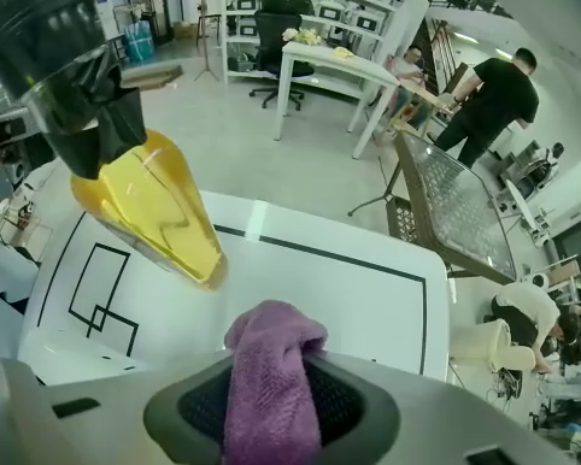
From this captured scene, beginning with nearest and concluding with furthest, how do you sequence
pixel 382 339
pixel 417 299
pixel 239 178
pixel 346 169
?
1. pixel 382 339
2. pixel 417 299
3. pixel 239 178
4. pixel 346 169

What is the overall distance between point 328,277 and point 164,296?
18.0 cm

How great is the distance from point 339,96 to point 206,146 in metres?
2.288

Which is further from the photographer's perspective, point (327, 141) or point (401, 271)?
point (327, 141)

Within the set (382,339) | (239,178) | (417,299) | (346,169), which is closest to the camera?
(382,339)

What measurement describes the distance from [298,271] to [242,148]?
158.6cm

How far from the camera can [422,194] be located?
0.551 metres

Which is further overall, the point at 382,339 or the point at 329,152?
the point at 329,152

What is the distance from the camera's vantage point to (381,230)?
1.325 metres

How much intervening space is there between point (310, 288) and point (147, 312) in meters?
0.177

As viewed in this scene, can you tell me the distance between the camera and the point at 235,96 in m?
2.053

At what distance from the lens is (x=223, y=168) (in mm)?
1367

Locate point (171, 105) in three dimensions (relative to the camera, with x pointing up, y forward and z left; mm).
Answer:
(1669, 1838, 1441)

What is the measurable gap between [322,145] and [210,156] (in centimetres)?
103.9

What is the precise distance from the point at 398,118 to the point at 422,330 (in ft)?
7.596

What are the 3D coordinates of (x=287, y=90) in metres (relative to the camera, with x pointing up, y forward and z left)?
(1.129, 1.293, 0.005)

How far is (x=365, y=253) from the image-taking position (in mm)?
220

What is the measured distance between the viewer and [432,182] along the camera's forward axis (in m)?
0.596

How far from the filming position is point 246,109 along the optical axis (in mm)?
1902

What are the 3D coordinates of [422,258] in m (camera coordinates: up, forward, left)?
(-0.032, 0.234, -0.192)

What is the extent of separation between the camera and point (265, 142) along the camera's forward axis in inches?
63.09

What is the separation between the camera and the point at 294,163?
151.3 cm

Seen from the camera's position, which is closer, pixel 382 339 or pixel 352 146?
pixel 382 339
